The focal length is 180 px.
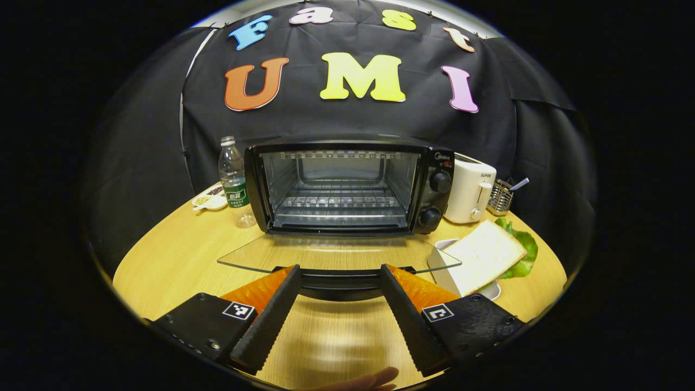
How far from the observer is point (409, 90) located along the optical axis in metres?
0.572

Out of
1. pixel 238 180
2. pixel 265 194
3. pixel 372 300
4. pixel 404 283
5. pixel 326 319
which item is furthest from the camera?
pixel 238 180

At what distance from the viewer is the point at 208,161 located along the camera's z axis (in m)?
0.619

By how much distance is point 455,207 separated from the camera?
0.352m

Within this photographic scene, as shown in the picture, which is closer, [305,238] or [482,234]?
[482,234]

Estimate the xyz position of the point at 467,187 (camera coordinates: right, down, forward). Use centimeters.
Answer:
(27.1, -2.9, 31.8)

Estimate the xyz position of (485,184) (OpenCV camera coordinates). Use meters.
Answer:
(0.316, -0.035, 0.299)

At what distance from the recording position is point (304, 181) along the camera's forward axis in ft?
1.496

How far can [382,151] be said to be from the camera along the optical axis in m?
0.236

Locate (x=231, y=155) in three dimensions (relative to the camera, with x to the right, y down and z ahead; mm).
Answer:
(-222, -95, 272)

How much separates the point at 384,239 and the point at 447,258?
135 mm

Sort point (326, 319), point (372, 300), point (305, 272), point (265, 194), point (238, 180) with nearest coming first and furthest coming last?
point (305, 272) < point (326, 319) < point (372, 300) < point (265, 194) < point (238, 180)

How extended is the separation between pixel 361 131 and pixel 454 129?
0.442m

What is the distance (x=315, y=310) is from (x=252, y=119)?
2.500 feet

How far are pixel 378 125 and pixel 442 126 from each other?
0.299 meters

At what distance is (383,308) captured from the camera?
0.179 meters

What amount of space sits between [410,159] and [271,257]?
30.6 cm

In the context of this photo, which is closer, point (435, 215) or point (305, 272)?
point (305, 272)

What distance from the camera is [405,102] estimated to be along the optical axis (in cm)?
59.4

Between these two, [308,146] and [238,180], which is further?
[238,180]

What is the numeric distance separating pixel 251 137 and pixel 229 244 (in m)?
0.546

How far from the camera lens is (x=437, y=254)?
0.223 metres

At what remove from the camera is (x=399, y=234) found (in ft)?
0.973
